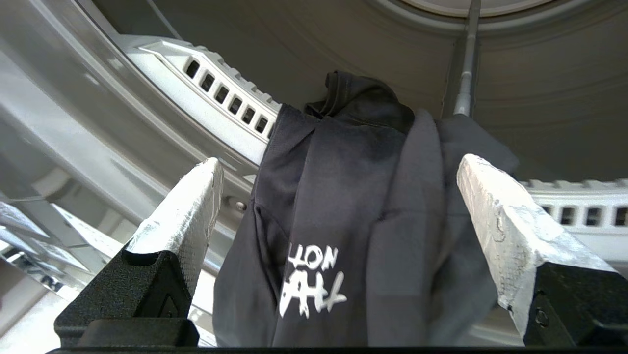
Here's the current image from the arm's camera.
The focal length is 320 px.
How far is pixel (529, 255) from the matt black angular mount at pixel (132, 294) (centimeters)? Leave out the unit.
8.8
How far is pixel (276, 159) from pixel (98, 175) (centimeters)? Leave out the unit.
12.5
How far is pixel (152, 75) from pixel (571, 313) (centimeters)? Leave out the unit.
18.4
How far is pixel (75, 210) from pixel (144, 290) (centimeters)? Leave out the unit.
26.3
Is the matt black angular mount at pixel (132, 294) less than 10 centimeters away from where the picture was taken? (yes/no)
Yes.
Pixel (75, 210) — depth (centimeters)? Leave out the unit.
26.7
